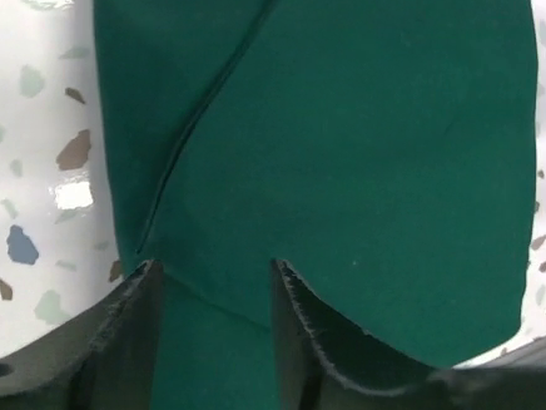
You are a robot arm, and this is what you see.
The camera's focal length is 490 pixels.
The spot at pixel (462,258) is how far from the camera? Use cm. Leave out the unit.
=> 32.3
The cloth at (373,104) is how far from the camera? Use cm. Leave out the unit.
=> 27.0
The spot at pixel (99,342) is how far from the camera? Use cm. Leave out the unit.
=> 8.3
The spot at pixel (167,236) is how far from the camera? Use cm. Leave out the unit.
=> 23.2
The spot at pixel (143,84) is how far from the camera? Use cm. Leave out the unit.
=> 21.9
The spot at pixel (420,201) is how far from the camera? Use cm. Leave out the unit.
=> 30.0
